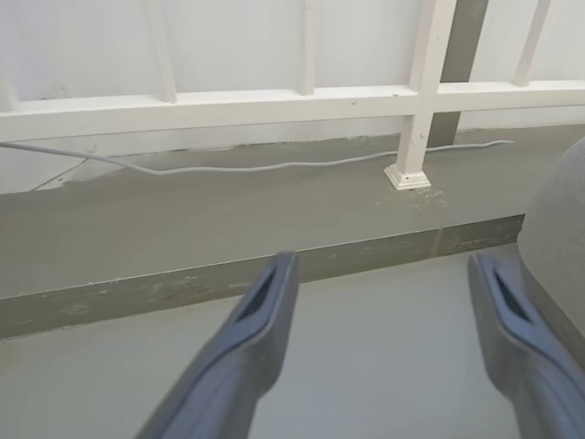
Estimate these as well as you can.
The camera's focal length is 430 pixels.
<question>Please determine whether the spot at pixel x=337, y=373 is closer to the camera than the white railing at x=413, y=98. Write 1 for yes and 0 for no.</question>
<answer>1</answer>
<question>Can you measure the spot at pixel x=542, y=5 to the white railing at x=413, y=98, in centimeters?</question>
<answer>27.0</answer>
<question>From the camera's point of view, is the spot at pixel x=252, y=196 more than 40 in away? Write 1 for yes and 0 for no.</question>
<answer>0</answer>
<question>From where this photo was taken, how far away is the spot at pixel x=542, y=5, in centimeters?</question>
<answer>66.2</answer>
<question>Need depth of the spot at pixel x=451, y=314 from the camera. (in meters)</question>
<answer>0.652</answer>
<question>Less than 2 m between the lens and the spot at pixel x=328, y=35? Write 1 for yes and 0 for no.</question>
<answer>1</answer>
